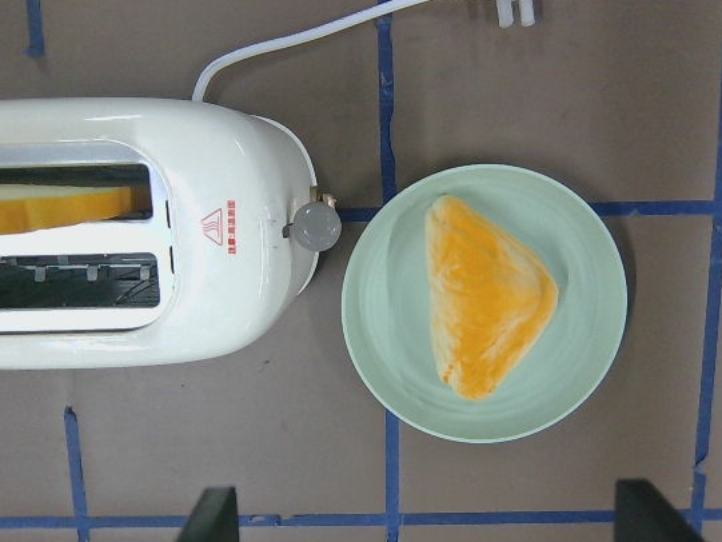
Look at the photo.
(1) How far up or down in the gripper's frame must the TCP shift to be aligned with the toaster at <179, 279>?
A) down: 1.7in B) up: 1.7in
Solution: B
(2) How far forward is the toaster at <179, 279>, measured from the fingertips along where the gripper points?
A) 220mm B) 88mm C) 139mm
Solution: C
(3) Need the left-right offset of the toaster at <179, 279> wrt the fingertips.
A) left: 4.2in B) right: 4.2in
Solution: A
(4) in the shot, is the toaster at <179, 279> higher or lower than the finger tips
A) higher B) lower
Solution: A
